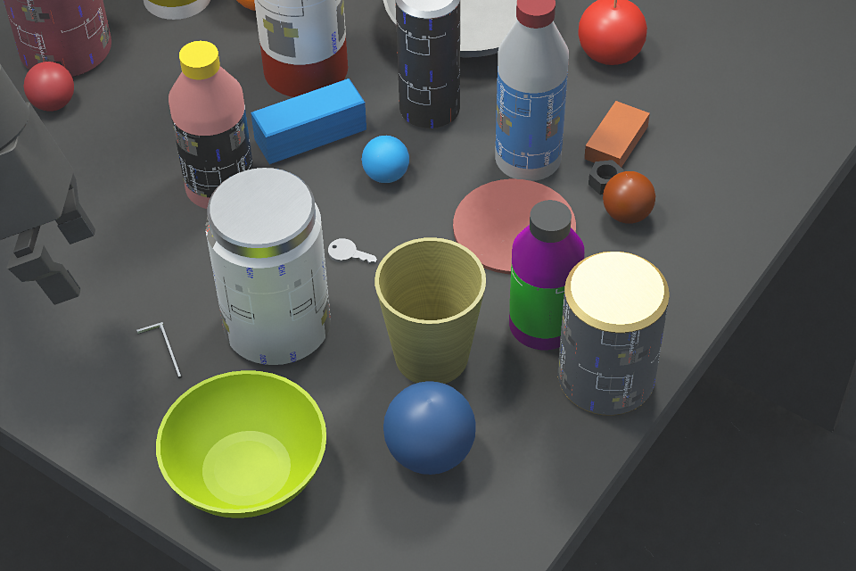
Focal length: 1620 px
**Question:** Measure the straight-line distance from the nut at pixel (603, 170) to the block at pixel (308, 120).
A: 1.6 feet
B: 0.4 feet
C: 0.8 feet
**Answer:** C

**Question:** how far away is the block at pixel (308, 120) from the camera in this shot
A: 4.5 feet
B: 9.4 feet
**Answer:** A

**Question:** From the camera's viewpoint, is the ball at pixel (429, 427) closer in than the nut at pixel (603, 170)?
A: No
B: Yes
**Answer:** B

**Question:** How much is the distance from the ball at pixel (429, 427) to the bottle at pixel (542, 275)?
A: 0.7 feet
B: 0.2 feet
C: 0.3 feet
D: 0.5 feet
**Answer:** D

**Question:** Figure out whether pixel (166, 58) or the bottle at pixel (542, 275) is nearer the camera.
A: pixel (166, 58)
B: the bottle at pixel (542, 275)
**Answer:** B

**Question:** Estimate, in the real 3D scene, the distance from pixel (166, 58) to pixel (201, 60).
A: 0.3 feet
B: 1.2 feet
C: 0.5 feet
D: 0.8 feet
**Answer:** D

**Question:** What distance is pixel (247, 334) from the camera at?
A: 6.5 feet
B: 1.5 feet
C: 2.4 feet
D: 4.0 feet
**Answer:** D

